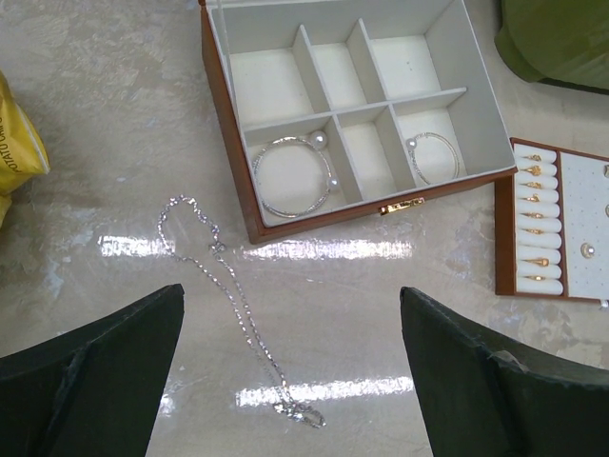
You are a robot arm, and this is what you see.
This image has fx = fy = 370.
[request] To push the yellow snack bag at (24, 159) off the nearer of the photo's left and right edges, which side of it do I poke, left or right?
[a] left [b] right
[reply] b
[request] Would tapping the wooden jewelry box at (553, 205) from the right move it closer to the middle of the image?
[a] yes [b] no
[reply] a
